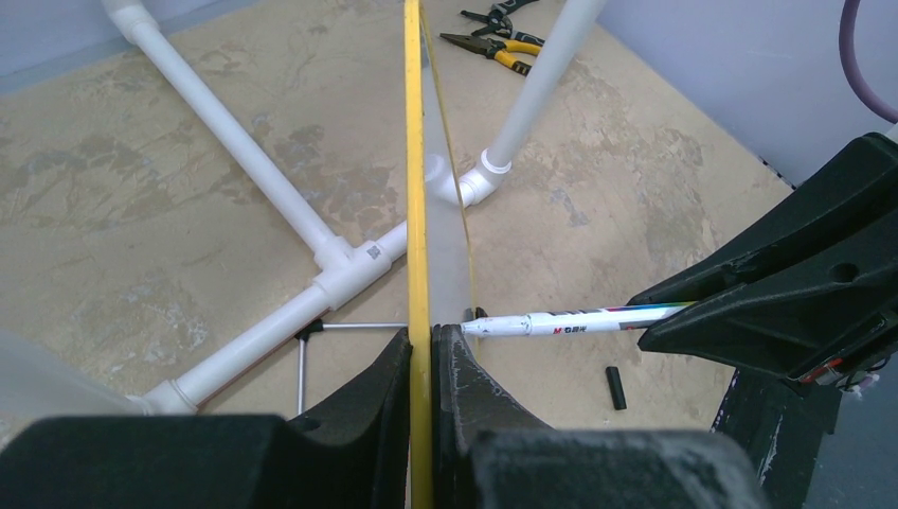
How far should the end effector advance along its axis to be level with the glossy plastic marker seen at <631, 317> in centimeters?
about 3.2 cm
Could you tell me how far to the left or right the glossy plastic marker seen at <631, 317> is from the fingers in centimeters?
8.5 cm right
